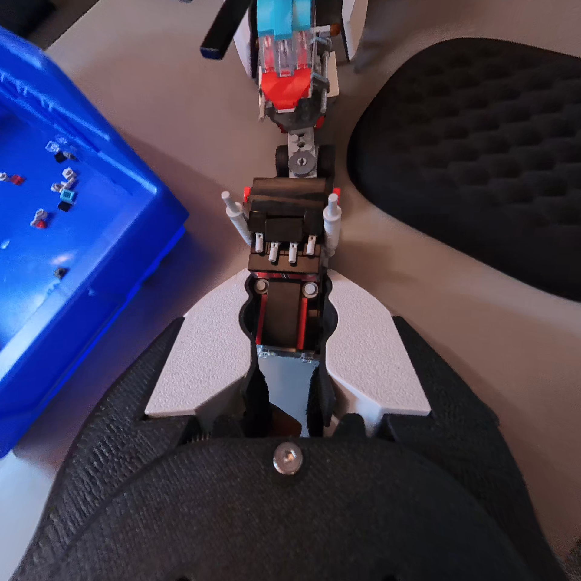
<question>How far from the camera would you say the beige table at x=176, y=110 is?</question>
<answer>roughly 8.4 in</answer>
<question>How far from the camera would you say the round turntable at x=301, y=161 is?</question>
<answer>roughly 5.2 in</answer>
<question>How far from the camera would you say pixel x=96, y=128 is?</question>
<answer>roughly 4.2 in</answer>
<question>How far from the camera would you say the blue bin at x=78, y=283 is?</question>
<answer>roughly 4.7 in</answer>
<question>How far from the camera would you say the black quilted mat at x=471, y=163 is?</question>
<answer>roughly 5.3 in</answer>
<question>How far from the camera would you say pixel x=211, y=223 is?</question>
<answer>roughly 7.0 in</answer>
